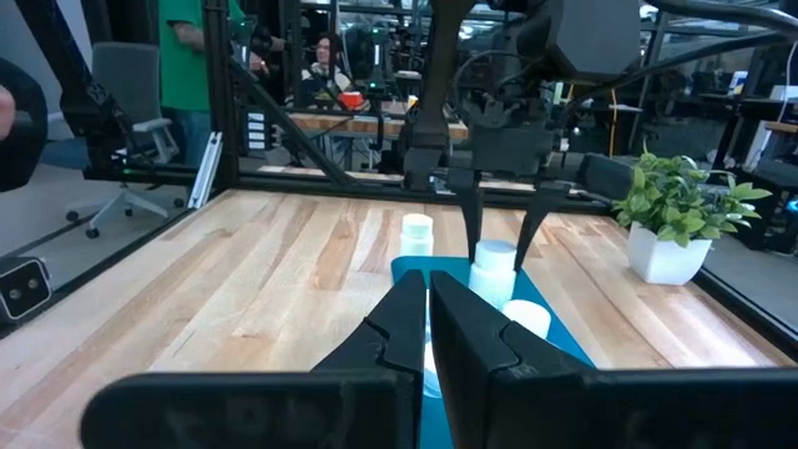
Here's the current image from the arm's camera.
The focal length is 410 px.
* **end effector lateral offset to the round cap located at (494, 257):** right 0.07 m
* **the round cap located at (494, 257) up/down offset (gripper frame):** down 0.09 m
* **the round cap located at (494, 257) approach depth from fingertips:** 0.22 m
